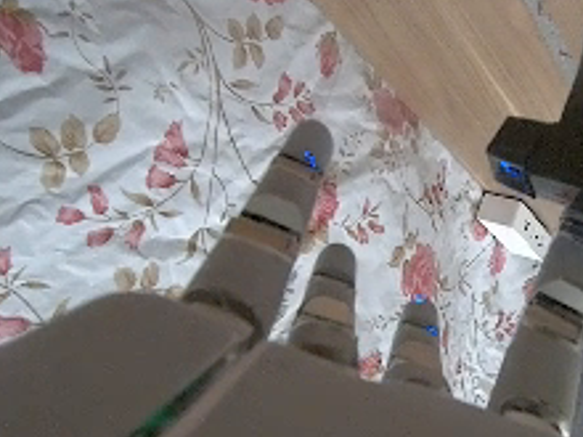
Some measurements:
> Estimate depth: the point at x=107, y=252. (in centimetres) Roughly is fine.
Approximately 55 cm.
> How far from the camera would you say the point at x=496, y=107 is, in centimetres? Roughly is fine.
Roughly 62 cm from the viewpoint.
> What's the distance from my viewpoint to the point at x=451, y=284, in centimetres? Roughly is fine.
I'd say 82 cm.
> Depth to the point at x=213, y=192, please. (in centimetres) Roughly is fine.
About 59 cm.
> Determine the distance from the point at x=321, y=17 to the point at x=496, y=107. (in centimetres) Roughly is fine.
It's about 20 cm.
